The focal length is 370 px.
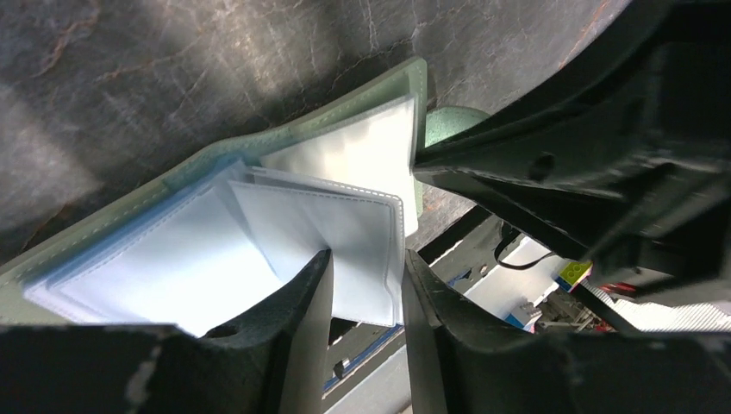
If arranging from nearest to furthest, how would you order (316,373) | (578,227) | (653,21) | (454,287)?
(653,21), (316,373), (578,227), (454,287)

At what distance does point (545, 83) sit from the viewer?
11.5 centimetres

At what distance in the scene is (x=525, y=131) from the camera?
118mm

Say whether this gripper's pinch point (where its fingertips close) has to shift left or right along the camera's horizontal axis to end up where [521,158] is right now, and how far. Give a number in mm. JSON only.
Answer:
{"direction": "right", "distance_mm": 47}

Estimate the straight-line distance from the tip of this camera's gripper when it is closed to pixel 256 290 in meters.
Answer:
0.059

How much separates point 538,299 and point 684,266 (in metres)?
0.729

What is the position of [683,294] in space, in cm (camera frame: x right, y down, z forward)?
(8.4, 2.3, 9.9)

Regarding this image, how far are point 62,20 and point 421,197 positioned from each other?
0.165 meters

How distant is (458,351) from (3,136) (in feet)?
0.370

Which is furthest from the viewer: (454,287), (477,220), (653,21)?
(454,287)

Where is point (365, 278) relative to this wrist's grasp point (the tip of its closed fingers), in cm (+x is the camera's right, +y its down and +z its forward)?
(0.0, 1.0, 0.3)

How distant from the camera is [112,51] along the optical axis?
0.090m

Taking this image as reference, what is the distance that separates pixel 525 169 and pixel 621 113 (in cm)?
3.4

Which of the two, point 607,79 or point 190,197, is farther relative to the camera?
point 190,197

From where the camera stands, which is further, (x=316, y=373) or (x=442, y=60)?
(x=442, y=60)

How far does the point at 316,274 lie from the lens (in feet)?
0.365

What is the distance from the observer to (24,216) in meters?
0.101

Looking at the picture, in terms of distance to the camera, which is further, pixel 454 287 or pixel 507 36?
pixel 454 287

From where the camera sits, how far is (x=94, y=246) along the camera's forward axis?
11.5 cm

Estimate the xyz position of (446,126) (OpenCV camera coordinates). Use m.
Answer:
(0.037, -0.040, 0.182)

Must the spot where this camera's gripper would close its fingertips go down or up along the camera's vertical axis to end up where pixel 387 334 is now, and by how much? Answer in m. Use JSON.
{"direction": "down", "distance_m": 0.093}

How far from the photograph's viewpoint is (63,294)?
113mm

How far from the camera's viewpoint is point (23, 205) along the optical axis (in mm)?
100

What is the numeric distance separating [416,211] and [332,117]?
0.318 ft

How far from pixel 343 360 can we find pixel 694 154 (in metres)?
0.298

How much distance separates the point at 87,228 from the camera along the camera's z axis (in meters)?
0.111

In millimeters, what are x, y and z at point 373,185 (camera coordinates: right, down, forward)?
(1, -10, 170)
